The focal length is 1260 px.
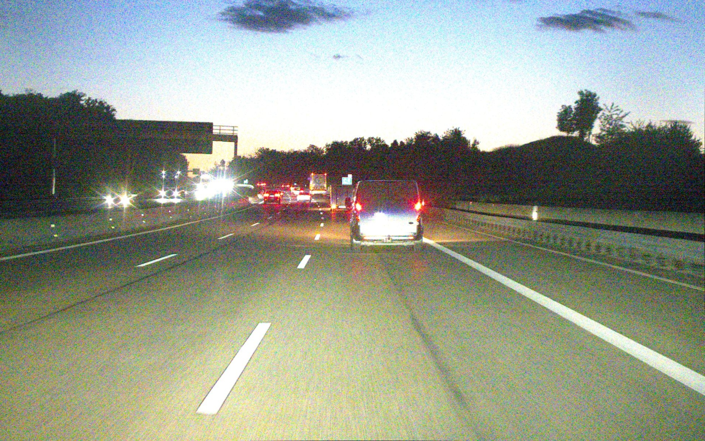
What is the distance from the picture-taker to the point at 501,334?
14.2 meters

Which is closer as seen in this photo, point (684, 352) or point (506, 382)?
point (506, 382)

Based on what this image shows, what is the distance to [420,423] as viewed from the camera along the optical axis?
28.4ft

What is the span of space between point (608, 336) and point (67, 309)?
7387mm

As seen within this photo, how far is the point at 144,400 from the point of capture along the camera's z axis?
9.61 m

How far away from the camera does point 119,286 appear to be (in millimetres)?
21461

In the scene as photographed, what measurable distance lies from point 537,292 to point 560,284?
2201 millimetres

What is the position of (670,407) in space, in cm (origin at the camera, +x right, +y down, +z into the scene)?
(238, 141, 932)

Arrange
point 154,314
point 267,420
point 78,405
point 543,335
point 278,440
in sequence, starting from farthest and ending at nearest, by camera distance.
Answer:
point 154,314 → point 543,335 → point 78,405 → point 267,420 → point 278,440

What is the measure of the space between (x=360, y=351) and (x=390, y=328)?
7.53 ft

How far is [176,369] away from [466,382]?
2.65 m

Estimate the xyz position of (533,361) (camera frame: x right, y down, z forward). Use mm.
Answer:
(1737, 1365, 11902)

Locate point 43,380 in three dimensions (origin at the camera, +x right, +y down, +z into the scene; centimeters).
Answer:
(-257, 137, 1055)

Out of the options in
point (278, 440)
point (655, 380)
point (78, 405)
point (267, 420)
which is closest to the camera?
point (278, 440)

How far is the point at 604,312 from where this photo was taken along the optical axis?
55.4 ft

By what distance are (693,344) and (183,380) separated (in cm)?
571

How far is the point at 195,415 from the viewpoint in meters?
8.97

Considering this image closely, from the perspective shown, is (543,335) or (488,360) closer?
(488,360)

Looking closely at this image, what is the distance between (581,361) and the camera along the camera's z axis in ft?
39.1

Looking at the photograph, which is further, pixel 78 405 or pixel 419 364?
pixel 419 364

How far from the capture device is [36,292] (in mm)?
19787

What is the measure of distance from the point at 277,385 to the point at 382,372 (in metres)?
1.20

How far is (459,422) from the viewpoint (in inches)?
337
